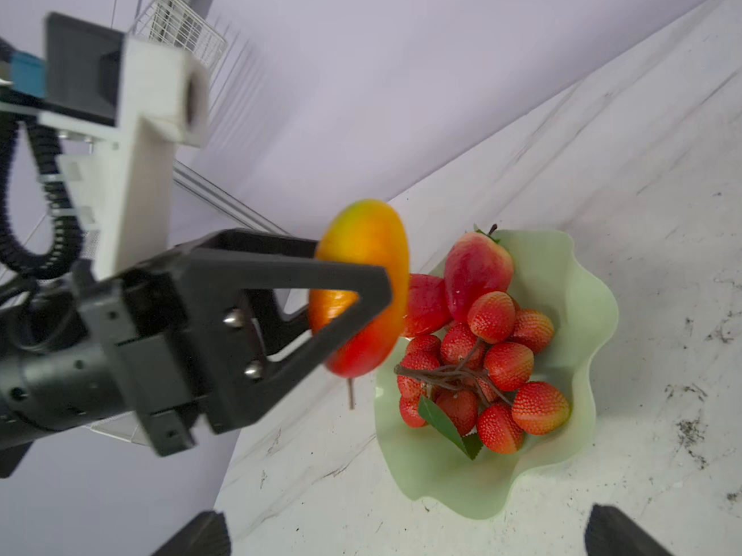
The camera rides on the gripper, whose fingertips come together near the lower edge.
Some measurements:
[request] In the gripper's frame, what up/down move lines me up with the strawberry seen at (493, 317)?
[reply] 1.9 in down.
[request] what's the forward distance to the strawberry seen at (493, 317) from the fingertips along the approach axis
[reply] 7.6 in.
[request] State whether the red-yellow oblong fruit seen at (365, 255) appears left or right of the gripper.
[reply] Left.
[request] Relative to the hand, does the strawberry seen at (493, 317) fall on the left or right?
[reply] Right.
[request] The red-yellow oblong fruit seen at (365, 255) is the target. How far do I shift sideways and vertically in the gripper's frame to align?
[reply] 0.6 in to the left and 1.2 in up.
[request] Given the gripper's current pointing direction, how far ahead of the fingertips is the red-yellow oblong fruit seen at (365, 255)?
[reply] 4.1 in.
